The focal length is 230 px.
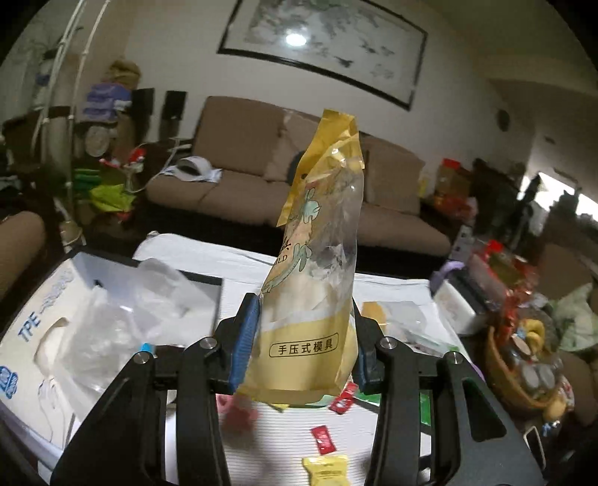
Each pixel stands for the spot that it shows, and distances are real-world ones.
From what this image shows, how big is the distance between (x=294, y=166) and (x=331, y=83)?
2.785ft

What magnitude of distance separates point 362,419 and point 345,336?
327 mm

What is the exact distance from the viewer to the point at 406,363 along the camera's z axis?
64mm

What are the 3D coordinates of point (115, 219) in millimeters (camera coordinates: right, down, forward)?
(-1058, -128, 1035)

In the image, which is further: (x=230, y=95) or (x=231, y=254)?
(x=230, y=95)

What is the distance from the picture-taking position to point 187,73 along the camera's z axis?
130.1cm

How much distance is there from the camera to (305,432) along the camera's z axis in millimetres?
244

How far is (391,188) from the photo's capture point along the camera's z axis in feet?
5.360

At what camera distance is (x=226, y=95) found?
144.8 cm

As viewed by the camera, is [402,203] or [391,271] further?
[402,203]

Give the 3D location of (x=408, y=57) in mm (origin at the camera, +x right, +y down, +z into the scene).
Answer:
(1035, -1706, 1449)

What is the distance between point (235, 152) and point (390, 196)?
1.170 m

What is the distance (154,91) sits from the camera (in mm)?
1202

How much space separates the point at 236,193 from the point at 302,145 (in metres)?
0.620

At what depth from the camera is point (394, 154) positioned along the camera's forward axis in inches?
63.37

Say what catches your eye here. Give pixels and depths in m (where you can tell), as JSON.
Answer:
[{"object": "wicker basket", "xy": [523, 374]}, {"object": "open container box", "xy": [209, 279], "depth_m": 0.321}, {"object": "brown sofa", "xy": [261, 175]}]

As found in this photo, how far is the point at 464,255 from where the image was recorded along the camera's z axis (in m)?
1.825

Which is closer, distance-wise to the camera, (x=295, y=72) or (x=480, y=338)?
(x=480, y=338)
